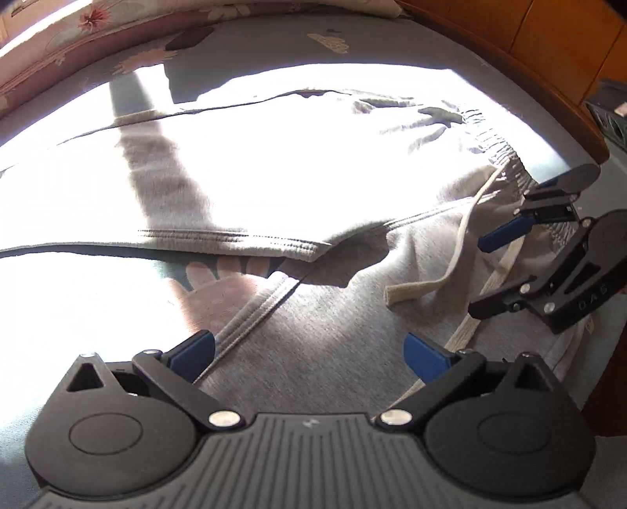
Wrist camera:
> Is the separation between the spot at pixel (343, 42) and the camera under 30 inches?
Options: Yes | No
Yes
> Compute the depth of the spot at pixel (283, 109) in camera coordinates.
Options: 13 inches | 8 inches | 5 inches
13 inches
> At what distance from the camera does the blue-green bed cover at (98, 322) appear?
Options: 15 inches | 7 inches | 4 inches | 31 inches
7 inches
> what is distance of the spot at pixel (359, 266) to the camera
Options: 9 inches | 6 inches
9 inches
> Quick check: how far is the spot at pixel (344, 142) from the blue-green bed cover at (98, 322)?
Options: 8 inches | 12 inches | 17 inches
12 inches
